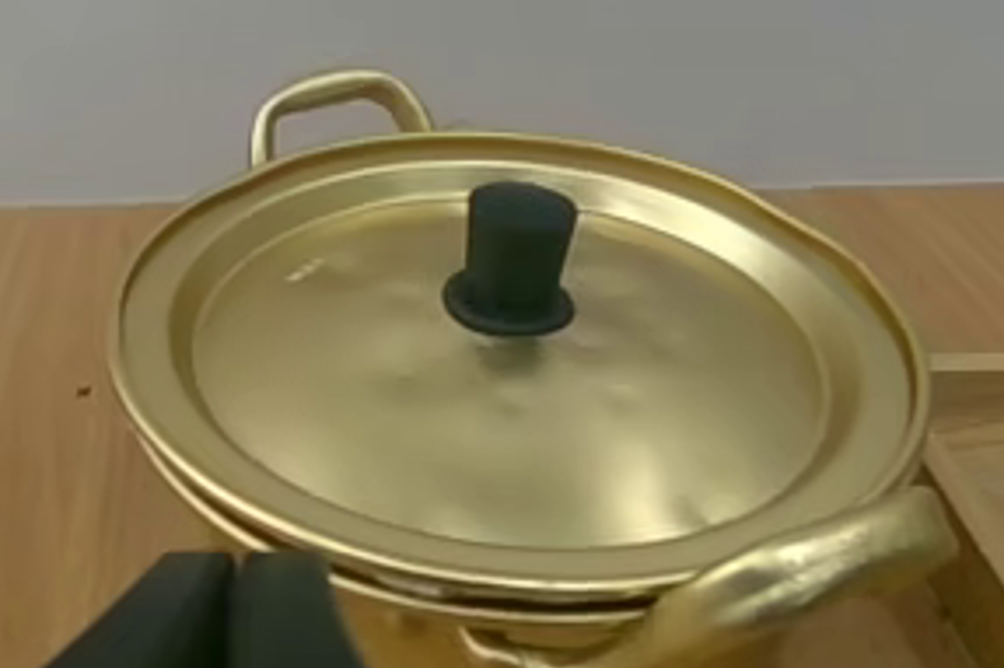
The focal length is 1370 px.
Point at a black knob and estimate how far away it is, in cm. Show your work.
Pixel: (508, 292)
Endpoints: (507, 334), (513, 184)
Span in the image = sqrt((513 - 507)^2 + (334 - 184)^2) = 150 px
Actual span ≈ 3.1 cm
Distance from the camera = focal length * actual span / span in the image = 1370 * 3.1 / 150 = 28.3 cm
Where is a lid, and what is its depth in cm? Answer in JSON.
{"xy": [470, 361], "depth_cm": 27.1}
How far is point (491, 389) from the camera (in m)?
0.264
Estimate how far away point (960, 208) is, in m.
0.498
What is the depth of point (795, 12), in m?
0.476
